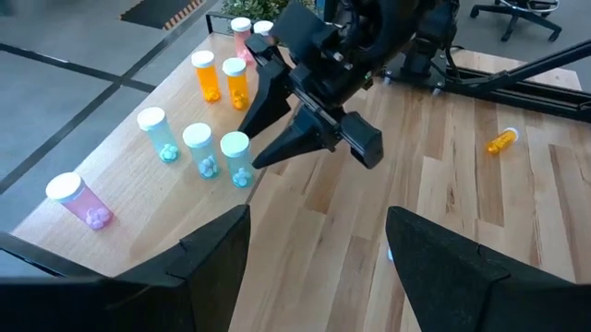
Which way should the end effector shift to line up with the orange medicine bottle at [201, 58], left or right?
Left.
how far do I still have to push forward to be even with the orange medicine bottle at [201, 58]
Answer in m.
0.280m.
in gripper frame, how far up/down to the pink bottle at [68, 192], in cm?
Down: 4.6cm.
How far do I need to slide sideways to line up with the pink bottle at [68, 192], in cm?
Left: 19.7cm.
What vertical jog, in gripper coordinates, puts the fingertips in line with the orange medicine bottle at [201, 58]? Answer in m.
Up: 0.057m.
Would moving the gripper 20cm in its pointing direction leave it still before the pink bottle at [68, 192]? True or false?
False.
